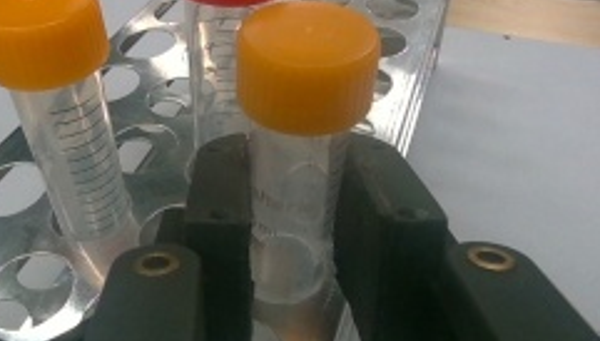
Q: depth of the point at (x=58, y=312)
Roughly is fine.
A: In camera coordinates, the point at (x=58, y=312) has a depth of 100 mm.
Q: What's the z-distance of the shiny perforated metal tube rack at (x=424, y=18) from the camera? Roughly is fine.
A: Seen from the camera, the shiny perforated metal tube rack at (x=424, y=18) lies at a depth of 189 mm.
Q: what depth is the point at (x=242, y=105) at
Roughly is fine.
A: The point at (x=242, y=105) sits 74 mm from the camera.
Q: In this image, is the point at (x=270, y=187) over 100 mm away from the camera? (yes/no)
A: No.
